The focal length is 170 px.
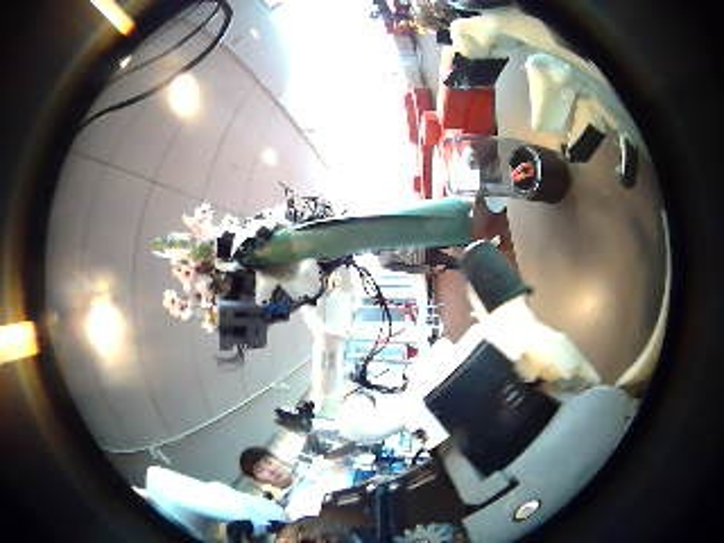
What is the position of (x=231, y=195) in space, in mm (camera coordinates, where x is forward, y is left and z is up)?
(1593, 1423, 823)

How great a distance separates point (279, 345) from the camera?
2.322 meters

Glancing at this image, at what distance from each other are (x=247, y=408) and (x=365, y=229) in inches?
99.67

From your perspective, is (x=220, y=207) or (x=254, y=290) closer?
(x=254, y=290)

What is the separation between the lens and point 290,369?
242.8cm

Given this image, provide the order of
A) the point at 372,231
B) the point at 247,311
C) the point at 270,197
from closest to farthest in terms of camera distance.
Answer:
1. the point at 372,231
2. the point at 247,311
3. the point at 270,197

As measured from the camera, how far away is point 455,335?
3101 mm

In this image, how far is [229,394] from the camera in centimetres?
129.0

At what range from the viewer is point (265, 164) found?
2158 millimetres

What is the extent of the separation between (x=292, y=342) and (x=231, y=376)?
1.289m

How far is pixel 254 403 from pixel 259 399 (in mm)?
96

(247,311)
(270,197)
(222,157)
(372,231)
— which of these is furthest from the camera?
(270,197)

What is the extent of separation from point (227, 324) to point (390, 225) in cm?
19.6

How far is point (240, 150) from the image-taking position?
1.666 meters

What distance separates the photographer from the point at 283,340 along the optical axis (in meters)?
2.438

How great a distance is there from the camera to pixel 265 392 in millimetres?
1798

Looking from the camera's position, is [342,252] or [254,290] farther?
[254,290]

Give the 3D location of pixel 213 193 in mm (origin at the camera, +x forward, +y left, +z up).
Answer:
(1354, 1481, 772)

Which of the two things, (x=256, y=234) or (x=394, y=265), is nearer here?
(x=256, y=234)

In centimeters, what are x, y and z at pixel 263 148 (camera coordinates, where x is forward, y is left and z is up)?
(209.5, 143.4, 184.8)

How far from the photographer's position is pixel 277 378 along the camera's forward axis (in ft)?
6.848

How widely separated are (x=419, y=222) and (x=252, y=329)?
0.208m

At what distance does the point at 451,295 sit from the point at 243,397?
4.084 m
